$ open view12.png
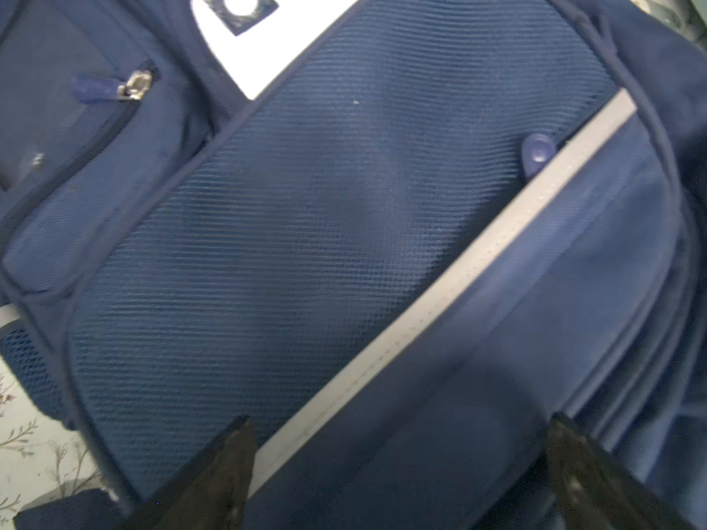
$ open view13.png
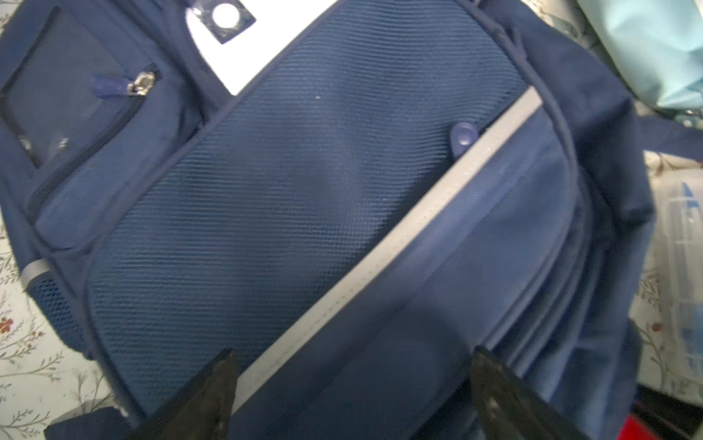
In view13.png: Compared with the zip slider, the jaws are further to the right in the image.
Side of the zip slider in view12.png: left.
